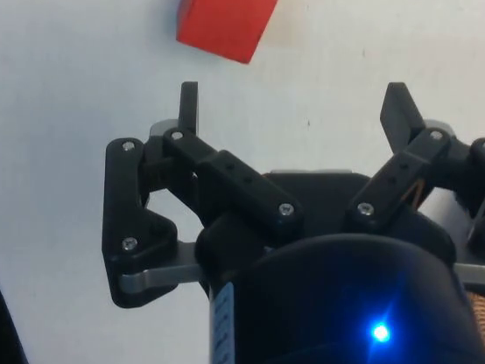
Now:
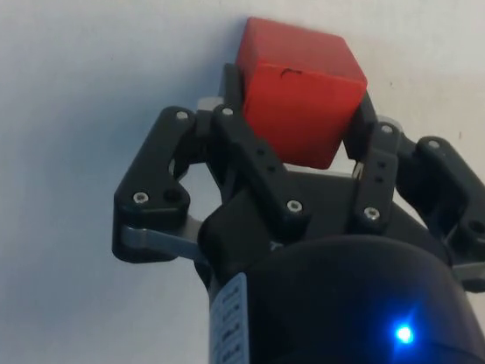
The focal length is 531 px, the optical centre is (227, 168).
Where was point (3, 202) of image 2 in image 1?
[0, 97]
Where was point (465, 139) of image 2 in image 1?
[367, 58]
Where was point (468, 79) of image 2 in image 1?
[367, 6]
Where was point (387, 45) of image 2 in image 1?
out of view
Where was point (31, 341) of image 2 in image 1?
[20, 227]
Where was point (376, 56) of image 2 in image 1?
out of view
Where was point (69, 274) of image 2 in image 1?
[53, 165]
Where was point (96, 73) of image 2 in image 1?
out of view
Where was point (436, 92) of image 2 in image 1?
[342, 16]
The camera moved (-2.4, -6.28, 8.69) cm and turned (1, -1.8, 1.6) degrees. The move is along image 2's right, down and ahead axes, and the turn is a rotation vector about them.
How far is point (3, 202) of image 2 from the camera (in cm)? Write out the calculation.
Same point in image 1: (0, 97)
Lens distortion: small
Corrected for the turn = (0, 97) rotated by (-1, 1.8, -1.6) degrees = (18, 113)
Parallax in y = 113 − 202 = -89 px
Pixels from centre = 113 − 168 = -55 px
Depth = (focal length × move down − pixels from centre × move ahead) / parallax = (531 × (-6.28) − (-55) × 8.69) / (-89) = (-3334.68 − (-477.95)) / (-89) = -2856.73 / (-89) = 32.1 cm
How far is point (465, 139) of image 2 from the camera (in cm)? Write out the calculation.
Same point in image 1: (367, 58)
Lens distortion: small
Corrected for the turn = (367, 58) rotated by (-1, 1.8, -1.6) degrees = (381, 63)
Parallax in x = 381 − 465 = -84 px
Pixels from centre = 381 − 227 = 154 px
Depth = (focal length × move right − pixels from centre × move ahead) / parallax = (531 × (-2.4) − 154 × 8.69) / (-84) = (-1274.4 − 1338.26) / (-84) = -2612.66 / (-84) = 31.1 cm
